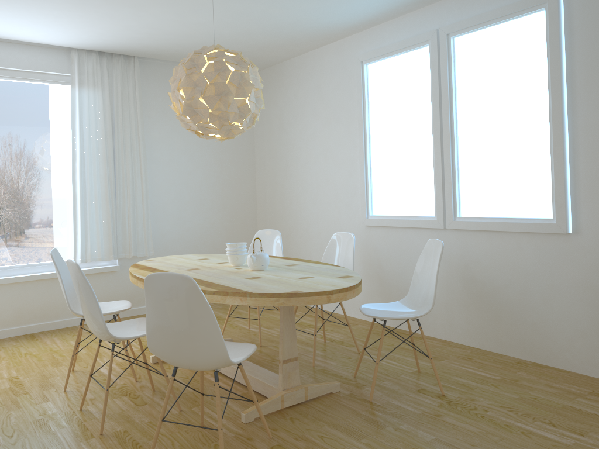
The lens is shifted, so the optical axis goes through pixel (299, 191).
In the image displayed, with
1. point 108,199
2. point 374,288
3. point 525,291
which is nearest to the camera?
point 525,291

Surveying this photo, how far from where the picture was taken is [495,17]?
144 inches

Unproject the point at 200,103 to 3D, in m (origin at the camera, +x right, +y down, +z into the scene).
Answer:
(-0.61, -0.55, 3.19)

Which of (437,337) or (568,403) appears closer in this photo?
(568,403)

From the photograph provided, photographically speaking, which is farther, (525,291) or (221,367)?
(525,291)

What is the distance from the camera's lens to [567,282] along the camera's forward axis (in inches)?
132

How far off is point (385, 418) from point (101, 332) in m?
1.58

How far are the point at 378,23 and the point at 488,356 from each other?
9.51 feet

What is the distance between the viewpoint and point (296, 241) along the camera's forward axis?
18.7 feet

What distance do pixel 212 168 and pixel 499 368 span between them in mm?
3745

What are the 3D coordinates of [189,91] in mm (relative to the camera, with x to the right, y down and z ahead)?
(-681, -624, 3216)

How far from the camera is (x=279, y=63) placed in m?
5.89

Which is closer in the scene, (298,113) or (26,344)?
(26,344)

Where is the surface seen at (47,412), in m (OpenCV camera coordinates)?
(-1.46, 1.28, 3.00)

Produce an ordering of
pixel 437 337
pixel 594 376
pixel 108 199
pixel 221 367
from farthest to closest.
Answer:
pixel 108 199 > pixel 437 337 > pixel 594 376 > pixel 221 367

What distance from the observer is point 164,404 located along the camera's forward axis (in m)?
2.37

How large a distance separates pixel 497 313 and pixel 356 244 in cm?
153

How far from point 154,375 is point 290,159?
9.44 feet

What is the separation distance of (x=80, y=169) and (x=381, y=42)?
3.10 m

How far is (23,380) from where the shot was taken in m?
3.54

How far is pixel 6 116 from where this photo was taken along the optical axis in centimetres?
483

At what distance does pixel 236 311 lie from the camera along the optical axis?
542cm

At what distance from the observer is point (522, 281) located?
3.61 meters
